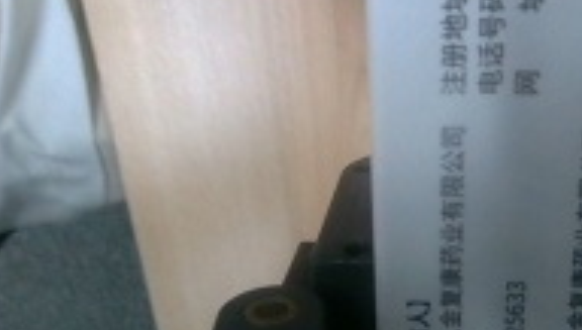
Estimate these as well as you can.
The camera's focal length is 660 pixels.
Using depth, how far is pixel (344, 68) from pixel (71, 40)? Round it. ~15 centimetres
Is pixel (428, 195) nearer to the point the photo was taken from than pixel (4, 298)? yes
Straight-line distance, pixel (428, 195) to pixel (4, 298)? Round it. ~120 centimetres
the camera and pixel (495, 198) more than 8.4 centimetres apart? no
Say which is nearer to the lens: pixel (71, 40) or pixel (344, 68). pixel (344, 68)
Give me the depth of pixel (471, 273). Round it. ~7 centimetres
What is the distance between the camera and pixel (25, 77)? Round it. ~39 centimetres
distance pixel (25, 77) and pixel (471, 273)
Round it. ~36 centimetres
